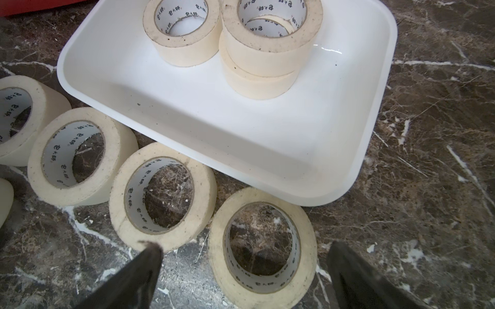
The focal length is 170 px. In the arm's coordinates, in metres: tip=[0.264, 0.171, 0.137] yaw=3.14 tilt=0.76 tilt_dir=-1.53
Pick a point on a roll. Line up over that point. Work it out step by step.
Roll: pixel (55, 186)
Spot straight below the gripper: (251, 228)
Offset right in the image ≈ -0.230 m
Offset up in the image ≈ 0.045 m
Image right, in the arm's axes = (cos(yaw), sin(yaw)) = (cos(3.14), sin(3.14)) = (-1.000, 0.002)
Image up, in the arm's axes = (-sin(yaw), cos(yaw)) = (-0.002, -1.000)
Move = offset right × image right + offset up × image up = -0.230 × (-1.000, 0.002) + 0.045 × (-0.002, -1.000) = (0.230, -0.045) m
Goal = tip + move = (0.264, 0.171) + (0.230, -0.045) = (0.494, 0.126) m
Distance to move = √(0.230² + (-0.045)²) = 0.234 m
Lined up to begin with (within 0.02 m)? 0.234 ≥ 0.02, so no
